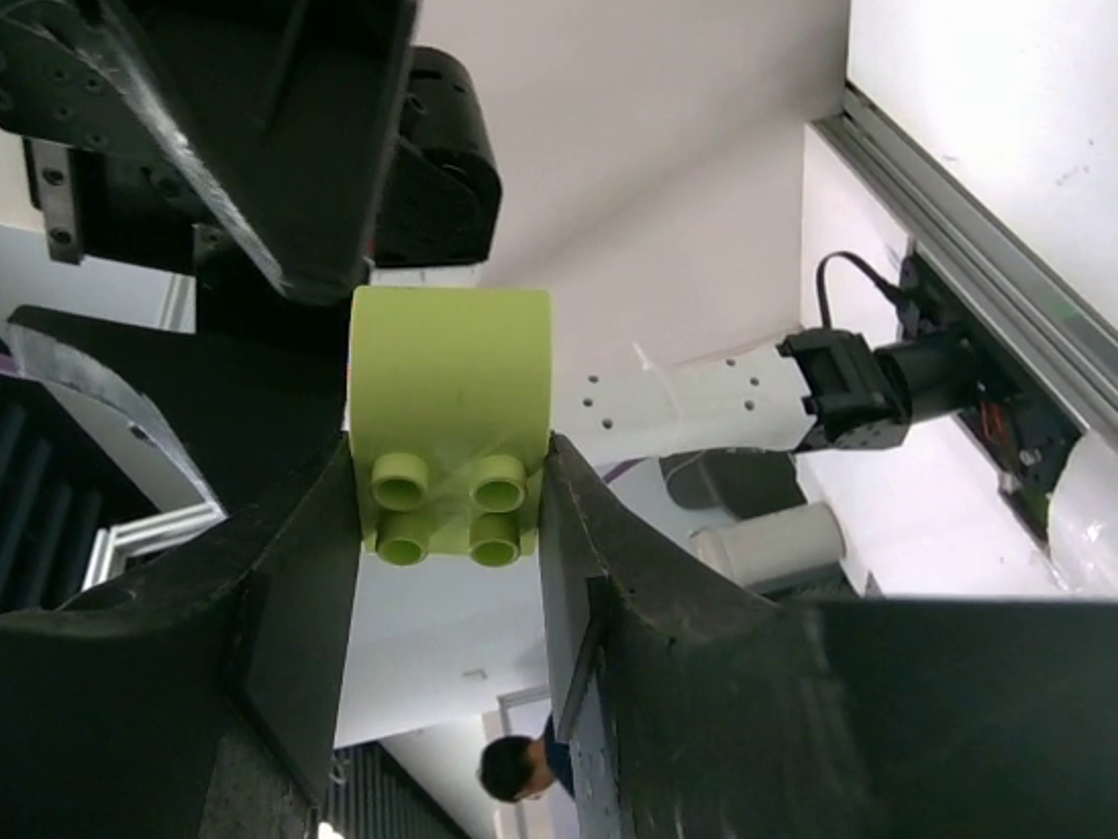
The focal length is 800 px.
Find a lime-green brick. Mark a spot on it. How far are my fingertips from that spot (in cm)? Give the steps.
Where the fingertips would meet: pixel (451, 446), depth ≈ 14.9 cm
Lime-green brick: pixel (449, 360), depth ≈ 12.1 cm
Forward = object depth - fingertip depth = 12.1 - 14.9 = -2.8 cm
Right of the fingertips ≈ 0.1 cm
Down from the fingertips ≈ -1.7 cm
Distance = sqrt(forward^2 + right^2 + down^2) = sqrt((-2.8)^2 + 0.1^2 + (-1.7)^2) = 3.3 cm
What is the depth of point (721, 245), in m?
0.862
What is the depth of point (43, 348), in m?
0.228
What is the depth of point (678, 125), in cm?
75.6
